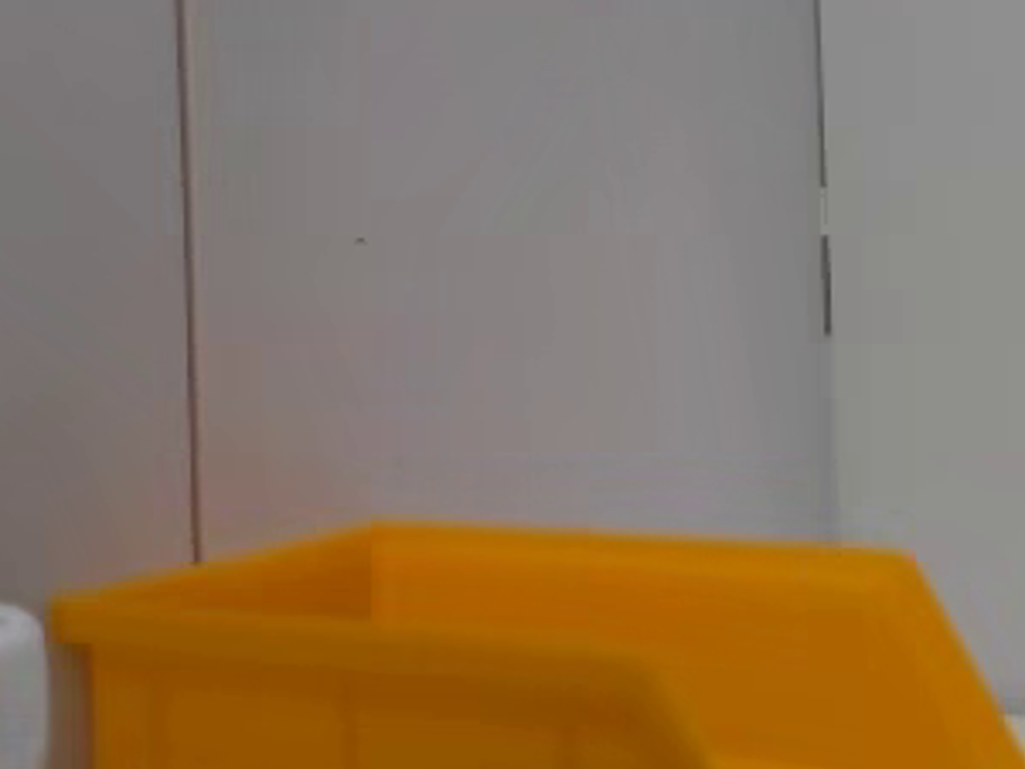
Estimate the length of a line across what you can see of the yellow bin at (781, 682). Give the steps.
Real size ≈ 23.8 cm
Edge pixels: (97, 760), (1023, 760)
Size in the image = 1023 − 97 = 926 px
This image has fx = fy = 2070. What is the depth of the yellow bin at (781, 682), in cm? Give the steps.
Depth = focal length × real size / size in the image = 2070 × 23.8 / 926 = 53.2 cm
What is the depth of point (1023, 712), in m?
0.875
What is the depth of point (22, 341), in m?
0.532
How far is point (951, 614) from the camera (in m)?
0.891
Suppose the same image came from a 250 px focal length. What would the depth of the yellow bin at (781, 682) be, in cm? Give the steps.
Depth = focal length × real size / size in the image = 250 × 23.8 / 926 = 6.4 cm
